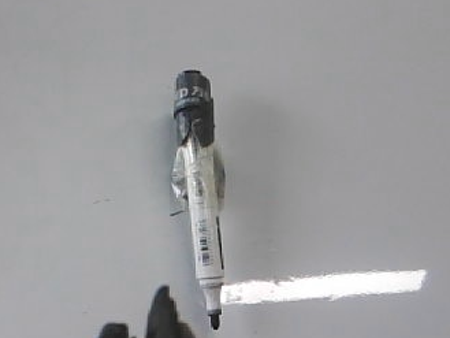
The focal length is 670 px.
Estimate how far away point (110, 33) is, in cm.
39.6
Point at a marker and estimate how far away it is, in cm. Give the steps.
Pixel: (200, 201)
Edge pixels: (198, 70), (198, 281)
Apparent size = 281 − 70 = 211 px
Actual size ≈ 11.2 cm
Depth = focal length × actual size ÷ apparent size = 670 × 11.2 ÷ 211 = 35.6 cm
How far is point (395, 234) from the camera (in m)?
0.369
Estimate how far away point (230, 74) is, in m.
0.389
